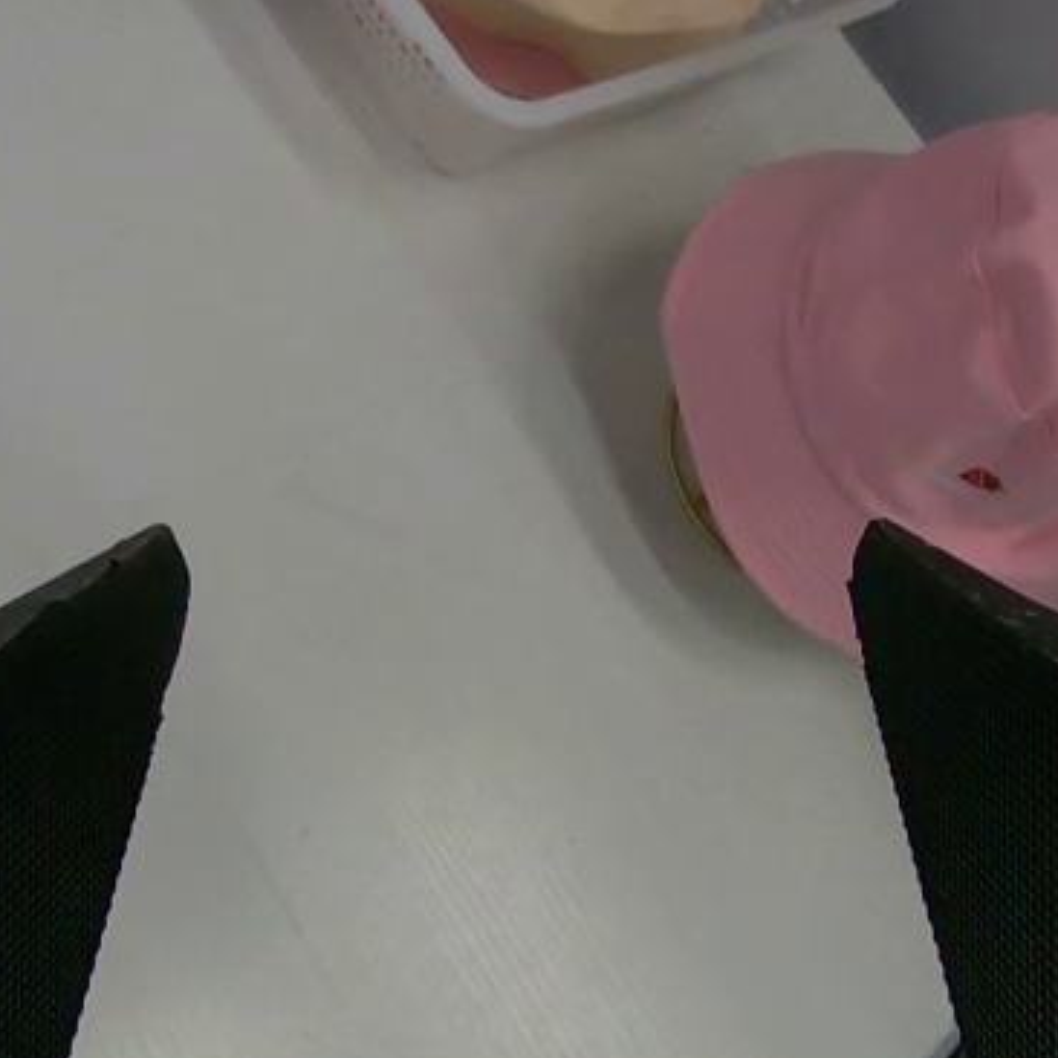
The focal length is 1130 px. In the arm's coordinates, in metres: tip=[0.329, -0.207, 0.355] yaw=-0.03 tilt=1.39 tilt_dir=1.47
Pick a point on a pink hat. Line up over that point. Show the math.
Pink hat: pixel (1001, 336)
Spot straight below the gripper: (206, 859)
Error right in the image ≈ 0.236 m
Error up in the image ≈ 0.162 m
Image right, in the arm's axes = (cos(yaw), sin(yaw)) = (cos(-0.03), sin(-0.03)) = (1.000, -0.030)
Image up, in the arm's axes = (-sin(yaw), cos(yaw)) = (0.030, 1.000)
Move = error right × image right + error up × image up = 0.236 × (1.000, -0.030) + 0.162 × (0.030, 1.000) = (0.241, 0.155) m
New position = tip + move = (0.329, -0.207) + (0.241, 0.155) = (0.570, -0.052) m
Length of the move = √(0.241² + 0.155²) = 0.287 m
Lined up before the move (within 0.02 m)? 0.287 ≥ 0.02, so no
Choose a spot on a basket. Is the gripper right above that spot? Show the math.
Basket: pixel (469, 125)
Spot straight below the gripper: (206, 859)
Error right in the image ≈ 0.073 m
Error up in the image ≈ 0.323 m
Image right, in the arm's axes = (cos(yaw), sin(yaw)) = (cos(-0.03), sin(-0.03)) = (1.000, -0.030)
Image up, in the arm's axes = (-sin(yaw), cos(yaw)) = (0.030, 1.000)
Move = error right × image right + error up × image up = 0.073 × (1.000, -0.030) + 0.323 × (0.030, 1.000) = (0.083, 0.321) m
New position = tip + move = (0.329, -0.207) + (0.083, 0.321) = (0.412, 0.114) m
Length of the move = √(0.083² + 0.321²) = 0.332 m
Lined up (within 0.02 m)? 0.332 ≥ 0.02, so no
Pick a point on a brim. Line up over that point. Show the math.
Brim: pixel (790, 524)
Spot straight below the gripper: (206, 859)
Error right in the image ≈ 0.217 m
Error up in the image ≈ 0.133 m
Image right, in the arm's axes = (cos(yaw), sin(yaw)) = (cos(-0.03), sin(-0.03)) = (1.000, -0.030)
Image up, in the arm's axes = (-sin(yaw), cos(yaw)) = (0.030, 1.000)
Move = error right × image right + error up × image up = 0.217 × (1.000, -0.030) + 0.133 × (0.030, 1.000) = (0.221, 0.126) m
New position = tip + move = (0.329, -0.207) + (0.221, 0.126) = (0.550, -0.081) m
Length of the move = √(0.221² + 0.126²) = 0.254 m
Lined up before the move (within 0.02 m)? 0.254 ≥ 0.02, so no
